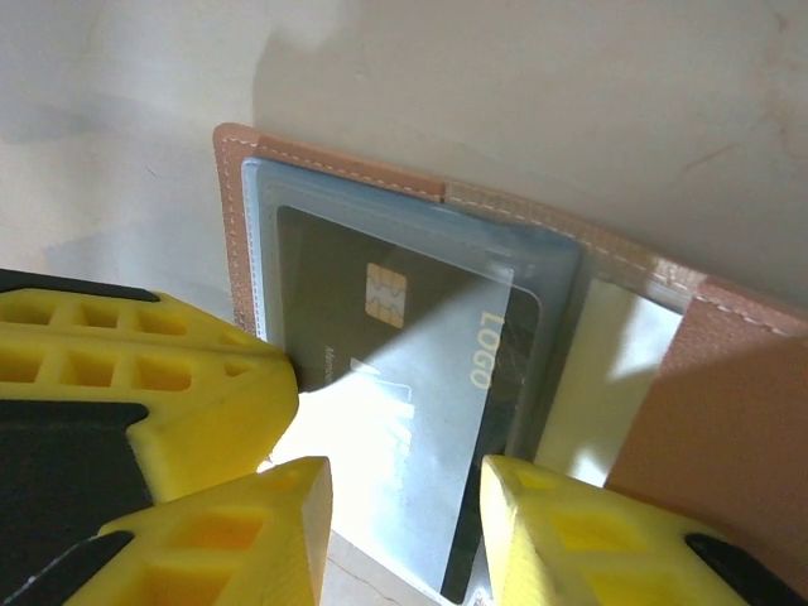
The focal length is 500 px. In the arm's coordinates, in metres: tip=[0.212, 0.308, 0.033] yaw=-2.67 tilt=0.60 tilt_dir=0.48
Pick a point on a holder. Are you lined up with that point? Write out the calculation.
Holder: pixel (732, 418)
Going straight down, the gripper lands at: (429, 457)
Error right in the picture ~ 0.045 m
Error up in the picture ~ 0.027 m
Picture right, in the arm's axes = (cos(yaw), sin(yaw)) = (cos(-2.67), sin(-2.67)) = (-0.891, -0.454)
Picture up, in the arm's axes = (-sin(yaw), cos(yaw)) = (0.454, -0.891)
Move = error right * picture right + error up * picture up = 0.045 * (-0.891, -0.454) + 0.027 * (0.454, -0.891) = (-0.028, -0.044) m
Target = tip + move = (0.212, 0.308) + (-0.028, -0.044) = (0.184, 0.264) m
Distance to move = sqrt((-0.028)**2 + (-0.044)**2) = 0.052 m
Lined up (within 0.02 m)? 0.052 >= 0.02, so no
